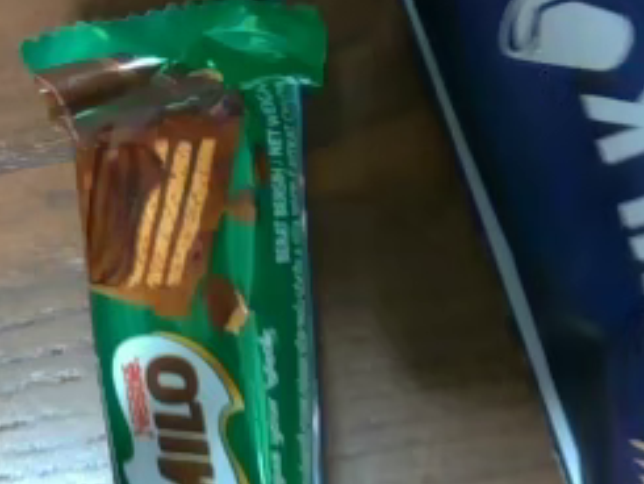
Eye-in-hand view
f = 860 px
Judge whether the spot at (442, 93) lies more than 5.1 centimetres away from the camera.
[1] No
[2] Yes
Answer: [2]
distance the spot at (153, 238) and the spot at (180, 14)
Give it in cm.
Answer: 2.8 centimetres.
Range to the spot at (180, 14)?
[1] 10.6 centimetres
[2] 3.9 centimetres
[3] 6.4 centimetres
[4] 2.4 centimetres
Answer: [1]
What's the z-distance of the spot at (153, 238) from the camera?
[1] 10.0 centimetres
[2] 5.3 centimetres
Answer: [1]
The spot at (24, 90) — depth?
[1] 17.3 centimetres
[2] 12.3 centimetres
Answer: [2]
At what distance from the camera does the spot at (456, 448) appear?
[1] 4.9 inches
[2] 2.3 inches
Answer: [1]
